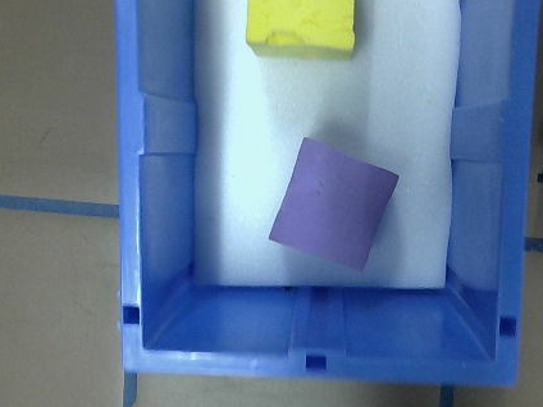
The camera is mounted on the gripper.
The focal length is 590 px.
Operator: In this picture, how far from the camera is point <183, 143>? Use a full sentence.
Robot: In camera coordinates, point <183, 143> has a depth of 365 mm.
Operator: So how far away from us is point <282, 181> in this picture? Use a full sentence.
Robot: Point <282, 181> appears at a camera distance of 394 mm.
Operator: In this picture, how far from the camera is point <217, 234>? Use a full sentence.
Robot: The distance from the camera to point <217, 234> is 400 mm.
Operator: Estimate how far from the lens point <192, 26> is. Use a full sentence.
Robot: From the lens, point <192, 26> is about 390 mm away.
